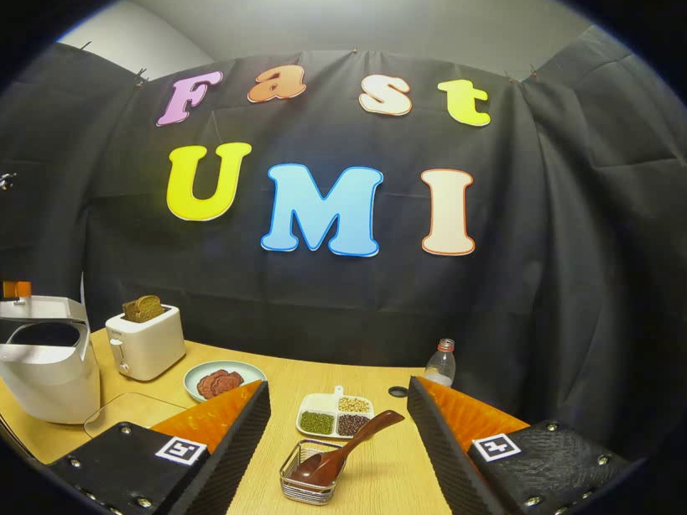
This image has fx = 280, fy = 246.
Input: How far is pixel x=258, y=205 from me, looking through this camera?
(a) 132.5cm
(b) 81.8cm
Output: (b)
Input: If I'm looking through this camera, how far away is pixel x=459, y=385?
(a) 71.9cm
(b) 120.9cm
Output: (a)
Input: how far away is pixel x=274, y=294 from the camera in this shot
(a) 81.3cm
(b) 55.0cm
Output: (a)
